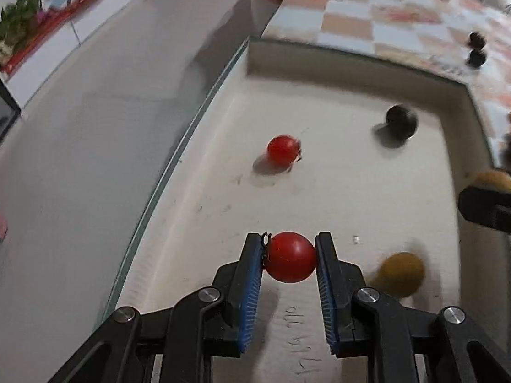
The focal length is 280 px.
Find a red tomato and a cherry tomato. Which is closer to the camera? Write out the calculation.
Red tomato: pixel (290, 261), depth: about 10.8 cm
Cherry tomato: pixel (285, 150), depth: about 18.2 cm
Comparison: 10.8 < 18.2
Closer: red tomato
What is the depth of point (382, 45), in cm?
30.6
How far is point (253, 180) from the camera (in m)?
0.19
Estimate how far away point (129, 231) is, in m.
0.76
